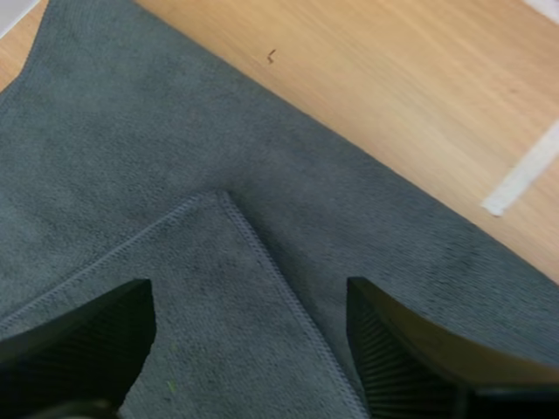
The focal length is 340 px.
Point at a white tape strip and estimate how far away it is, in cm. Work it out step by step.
Location: (542, 154)
Opposite edges: (519, 162), (535, 178)
Apparent size = √((535 - 519)² + (178 - 162)²) = 23 px
Physical size ≈ 1.2 cm
Distance = focal length × physical size / apparent size = 340 × 1.2 / 23 = 17.7 cm
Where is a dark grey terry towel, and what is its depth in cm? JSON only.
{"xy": [125, 120], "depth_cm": 19.9}
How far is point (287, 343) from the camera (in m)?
0.174
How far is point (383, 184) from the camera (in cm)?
18.6
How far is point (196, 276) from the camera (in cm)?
18.3
